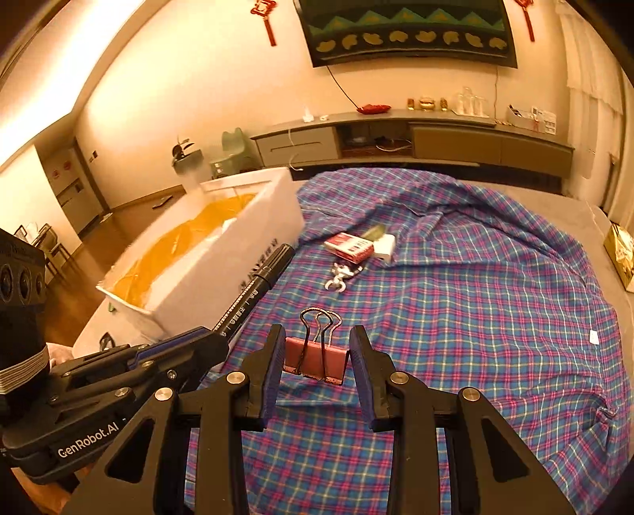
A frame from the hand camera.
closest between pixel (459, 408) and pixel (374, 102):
pixel (459, 408)
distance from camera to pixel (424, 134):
117.3 cm
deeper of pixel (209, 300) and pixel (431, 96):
pixel (431, 96)
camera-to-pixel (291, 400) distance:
21.8 cm
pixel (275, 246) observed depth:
35.5 cm
